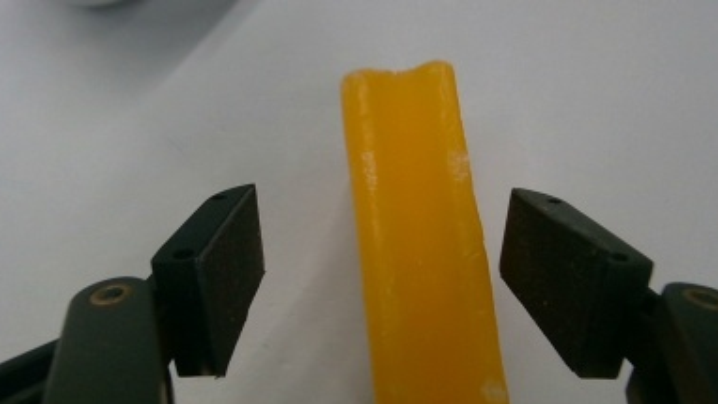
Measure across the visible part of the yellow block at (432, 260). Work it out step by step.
Physical size ≈ 2.8 cm
Edges: (362, 268), (485, 254)
Size in the image = √((485 − 362)² + (268 − 254)²) = 124 px
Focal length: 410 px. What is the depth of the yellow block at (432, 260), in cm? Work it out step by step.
Distance = focal length × physical size ÷ size in the image = 410 × 2.8 ÷ 124 = 9.3 cm
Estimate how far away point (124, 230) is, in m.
0.17
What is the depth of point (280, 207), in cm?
16.5
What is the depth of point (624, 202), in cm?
16.2
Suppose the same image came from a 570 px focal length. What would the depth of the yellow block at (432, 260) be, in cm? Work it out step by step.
Distance = focal length × physical size ÷ size in the image = 570 × 2.8 ÷ 124 = 12.9 cm
